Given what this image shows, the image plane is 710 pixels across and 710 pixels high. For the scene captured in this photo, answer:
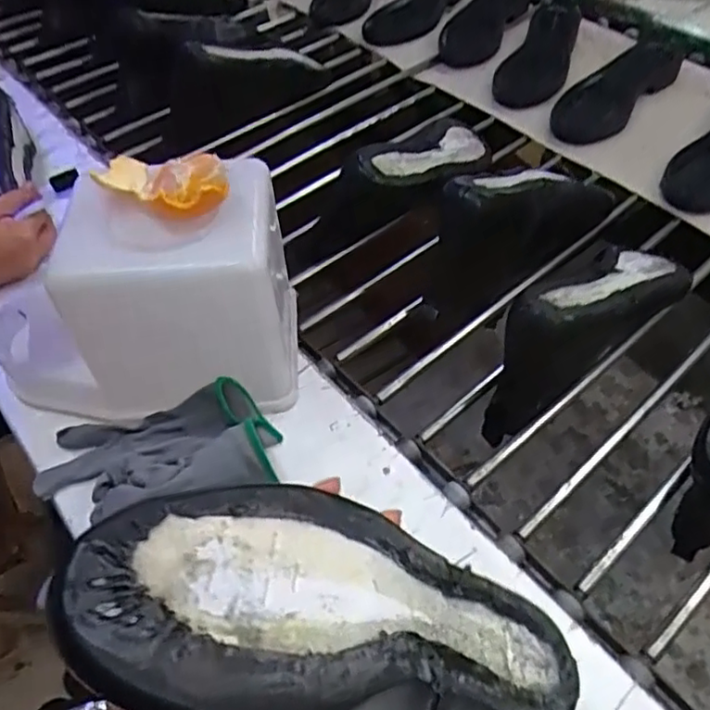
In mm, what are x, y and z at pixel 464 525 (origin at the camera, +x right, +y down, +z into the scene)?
(81, 125, 467)

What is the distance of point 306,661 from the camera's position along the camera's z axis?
0.710ft

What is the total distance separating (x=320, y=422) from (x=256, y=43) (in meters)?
0.70

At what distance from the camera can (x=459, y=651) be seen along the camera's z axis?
0.893ft

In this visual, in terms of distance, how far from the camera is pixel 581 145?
0.87 meters

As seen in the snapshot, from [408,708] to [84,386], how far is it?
36.7 centimetres

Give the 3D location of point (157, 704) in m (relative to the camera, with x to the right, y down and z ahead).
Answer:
(-0.061, 0.107, 0.194)

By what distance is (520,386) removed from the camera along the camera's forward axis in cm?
55.8

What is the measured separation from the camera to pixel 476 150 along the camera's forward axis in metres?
0.76

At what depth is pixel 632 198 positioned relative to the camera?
77.8 centimetres

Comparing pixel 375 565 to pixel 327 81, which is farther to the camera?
pixel 327 81

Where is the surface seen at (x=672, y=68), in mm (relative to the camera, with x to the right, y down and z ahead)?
(462, -418, 921)

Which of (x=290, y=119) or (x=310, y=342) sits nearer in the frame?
(x=310, y=342)

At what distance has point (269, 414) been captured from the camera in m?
0.53

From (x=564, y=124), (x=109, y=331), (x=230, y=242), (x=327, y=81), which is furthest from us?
(x=327, y=81)

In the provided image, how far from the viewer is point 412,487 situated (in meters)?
0.49

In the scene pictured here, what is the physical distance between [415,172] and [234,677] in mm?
581

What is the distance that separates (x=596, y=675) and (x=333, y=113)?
79.9 centimetres

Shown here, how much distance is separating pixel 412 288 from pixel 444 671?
45.2 cm

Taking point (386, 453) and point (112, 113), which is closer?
point (386, 453)

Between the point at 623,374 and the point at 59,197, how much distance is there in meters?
0.67

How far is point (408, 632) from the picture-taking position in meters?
0.25

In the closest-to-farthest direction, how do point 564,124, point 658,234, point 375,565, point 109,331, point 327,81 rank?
point 375,565 → point 109,331 → point 658,234 → point 564,124 → point 327,81
